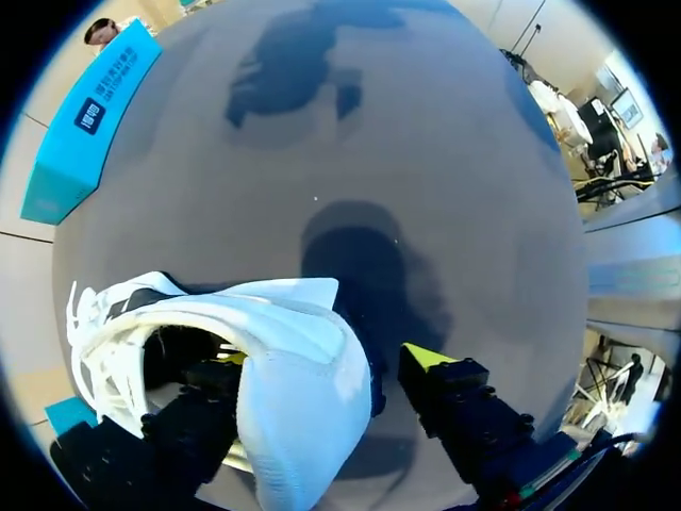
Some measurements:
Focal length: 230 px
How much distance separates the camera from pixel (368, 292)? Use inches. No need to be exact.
6
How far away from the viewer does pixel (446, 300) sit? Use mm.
146
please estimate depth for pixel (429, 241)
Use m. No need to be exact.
0.15
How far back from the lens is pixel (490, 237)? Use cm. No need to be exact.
15
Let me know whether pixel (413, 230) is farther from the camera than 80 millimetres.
Yes
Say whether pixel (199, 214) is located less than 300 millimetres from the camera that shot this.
Yes
